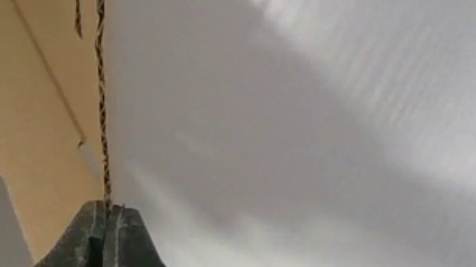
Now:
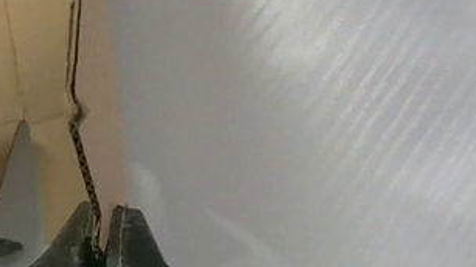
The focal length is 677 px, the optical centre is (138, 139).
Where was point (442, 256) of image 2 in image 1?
out of view
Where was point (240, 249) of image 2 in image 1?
out of view
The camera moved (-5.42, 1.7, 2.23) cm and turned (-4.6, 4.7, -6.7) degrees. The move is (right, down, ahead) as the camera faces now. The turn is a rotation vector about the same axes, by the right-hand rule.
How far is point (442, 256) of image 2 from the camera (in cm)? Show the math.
Same point in image 1: out of view, so can't triangulate
Estimated depth ~ 19.4 cm
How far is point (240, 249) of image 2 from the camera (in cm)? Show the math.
Same point in image 1: out of view, so can't triangulate
Estimated depth ~ 21.4 cm
